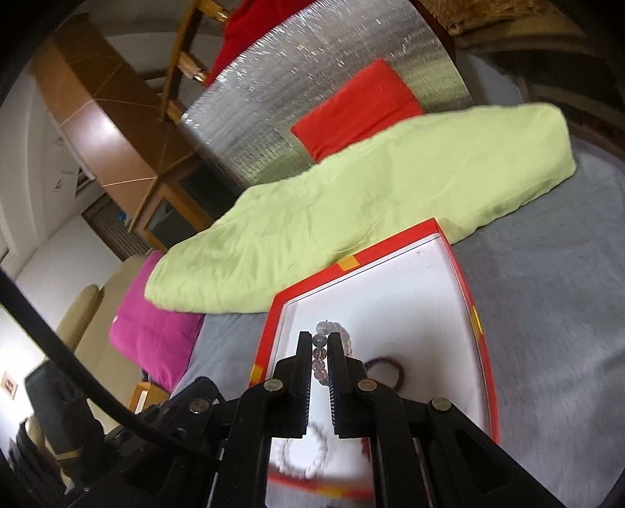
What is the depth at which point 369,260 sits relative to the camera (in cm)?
30.2

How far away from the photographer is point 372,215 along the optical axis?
31.0cm

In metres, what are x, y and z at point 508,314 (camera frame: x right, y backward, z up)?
(0.173, -0.163, -0.035)

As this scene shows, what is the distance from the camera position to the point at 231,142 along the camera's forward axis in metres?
0.806

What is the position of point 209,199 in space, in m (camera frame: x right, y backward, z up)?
(-0.451, -0.902, 0.317)

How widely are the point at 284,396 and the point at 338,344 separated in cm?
4.3

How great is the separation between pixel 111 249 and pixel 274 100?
443.6 cm

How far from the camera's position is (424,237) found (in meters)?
0.263

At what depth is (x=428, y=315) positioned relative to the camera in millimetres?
212

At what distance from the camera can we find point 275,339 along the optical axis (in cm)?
34.2

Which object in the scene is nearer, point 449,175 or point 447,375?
point 447,375

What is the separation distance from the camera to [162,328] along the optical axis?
511 millimetres

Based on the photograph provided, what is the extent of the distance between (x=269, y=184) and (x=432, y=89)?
617 mm

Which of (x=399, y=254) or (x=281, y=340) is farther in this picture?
(x=281, y=340)

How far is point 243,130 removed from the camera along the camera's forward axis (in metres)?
0.766

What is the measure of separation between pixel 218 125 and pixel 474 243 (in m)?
0.942

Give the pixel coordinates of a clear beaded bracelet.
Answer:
[332, 326]

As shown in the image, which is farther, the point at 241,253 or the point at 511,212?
the point at 241,253

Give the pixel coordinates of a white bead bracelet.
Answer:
[308,449]
